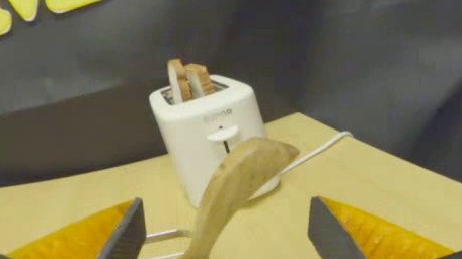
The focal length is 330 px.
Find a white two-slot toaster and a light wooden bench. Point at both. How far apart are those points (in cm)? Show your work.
White two-slot toaster: pixel (205, 134), depth ≈ 37.9 cm
Light wooden bench: pixel (2, 225), depth ≈ 43.6 cm
Difference across the image ≈ 42.2 cm
Depth difference = 43.6 - 37.9 = 5.7 cm
Distance = √(difference across the image² + depth difference²) = √(42.2² + 5.7²) = 42.6 cm
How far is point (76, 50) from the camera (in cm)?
57.2
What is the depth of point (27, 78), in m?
0.574
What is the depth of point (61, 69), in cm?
57.6
